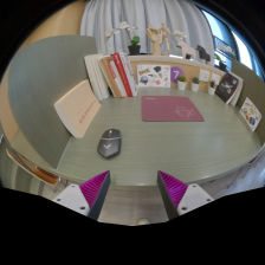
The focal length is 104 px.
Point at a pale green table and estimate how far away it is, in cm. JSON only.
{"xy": [201, 148], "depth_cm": 26.1}
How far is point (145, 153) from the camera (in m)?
0.275
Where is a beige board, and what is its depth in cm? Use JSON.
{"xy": [78, 109], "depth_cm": 33.6}
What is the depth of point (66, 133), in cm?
31.9
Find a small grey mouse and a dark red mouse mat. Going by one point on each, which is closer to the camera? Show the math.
Small grey mouse: pixel (110, 144), depth ≈ 27.3 cm
Dark red mouse mat: pixel (166, 109), depth ≈ 41.6 cm
Compare the depths: 27.3 < 41.6
Closer: small grey mouse
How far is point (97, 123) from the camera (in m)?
0.389
